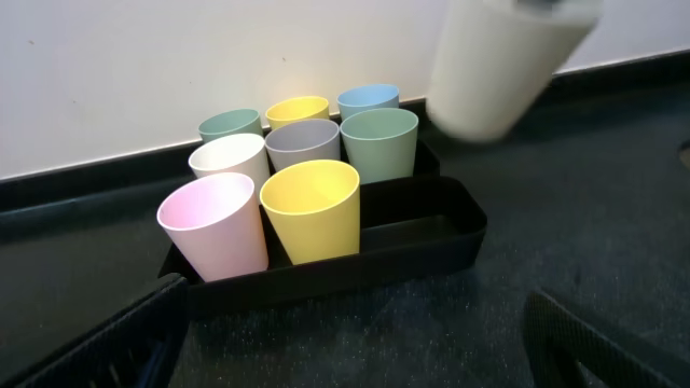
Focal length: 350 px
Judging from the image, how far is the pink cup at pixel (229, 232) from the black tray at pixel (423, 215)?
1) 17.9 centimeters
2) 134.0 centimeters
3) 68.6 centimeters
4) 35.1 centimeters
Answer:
1) 17.9 centimeters
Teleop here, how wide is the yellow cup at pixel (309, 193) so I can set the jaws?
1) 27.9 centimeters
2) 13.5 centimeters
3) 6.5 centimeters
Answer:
3) 6.5 centimeters
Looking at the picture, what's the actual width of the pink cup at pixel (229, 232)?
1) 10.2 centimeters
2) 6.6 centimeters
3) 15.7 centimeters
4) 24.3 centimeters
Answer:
2) 6.6 centimeters
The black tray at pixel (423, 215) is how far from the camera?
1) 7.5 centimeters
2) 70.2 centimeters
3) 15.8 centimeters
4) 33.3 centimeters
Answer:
4) 33.3 centimeters
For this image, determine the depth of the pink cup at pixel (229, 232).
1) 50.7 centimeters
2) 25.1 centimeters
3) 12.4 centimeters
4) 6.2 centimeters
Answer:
2) 25.1 centimeters
